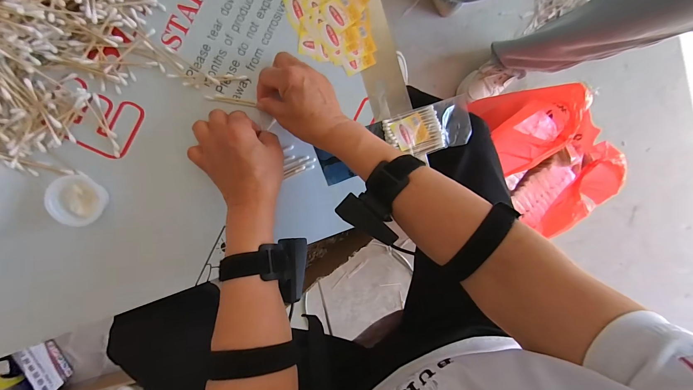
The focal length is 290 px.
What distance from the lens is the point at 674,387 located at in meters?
0.142

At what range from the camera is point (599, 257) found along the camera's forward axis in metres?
1.040

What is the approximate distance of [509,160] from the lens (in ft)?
1.930

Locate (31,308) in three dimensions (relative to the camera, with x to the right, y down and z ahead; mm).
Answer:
(-377, 135, 351)

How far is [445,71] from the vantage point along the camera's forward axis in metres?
0.890

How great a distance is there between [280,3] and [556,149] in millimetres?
511

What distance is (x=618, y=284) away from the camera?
1.011 meters

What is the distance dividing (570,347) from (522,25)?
3.475ft

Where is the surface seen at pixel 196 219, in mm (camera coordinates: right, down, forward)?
(-228, 38, 446)

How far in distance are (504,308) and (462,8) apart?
0.952 m

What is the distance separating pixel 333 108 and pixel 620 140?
117.8cm

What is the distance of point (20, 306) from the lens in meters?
0.346

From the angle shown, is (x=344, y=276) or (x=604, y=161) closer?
(x=604, y=161)

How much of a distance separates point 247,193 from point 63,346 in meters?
0.878

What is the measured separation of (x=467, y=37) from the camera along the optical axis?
91.9 cm

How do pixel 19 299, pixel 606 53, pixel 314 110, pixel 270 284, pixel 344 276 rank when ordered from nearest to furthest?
pixel 270 284 → pixel 314 110 → pixel 19 299 → pixel 606 53 → pixel 344 276

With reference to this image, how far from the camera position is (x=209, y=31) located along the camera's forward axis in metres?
0.355

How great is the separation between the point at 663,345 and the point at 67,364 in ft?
3.660

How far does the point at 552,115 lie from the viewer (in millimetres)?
758

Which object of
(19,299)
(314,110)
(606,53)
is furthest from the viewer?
(606,53)

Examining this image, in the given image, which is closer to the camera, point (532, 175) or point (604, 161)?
point (604, 161)

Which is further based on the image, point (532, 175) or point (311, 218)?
point (532, 175)

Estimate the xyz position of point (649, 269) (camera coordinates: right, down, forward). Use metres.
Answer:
(1.255, 0.310, 1.215)
